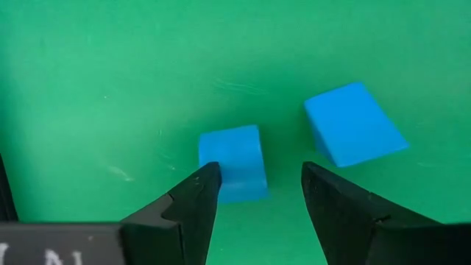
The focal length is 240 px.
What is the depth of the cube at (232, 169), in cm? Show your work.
True size ≈ 3.1 cm
Edges: (226, 129), (237, 201)
Size in the image = √((237 - 226)² + (201 - 129)²) = 73 px
Distance from the camera = focal length · true size / size in the image = 240 · 3.1 / 73 = 10.2 cm
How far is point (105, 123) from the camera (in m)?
0.118
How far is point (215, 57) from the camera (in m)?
0.110
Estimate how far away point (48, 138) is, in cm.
12.1
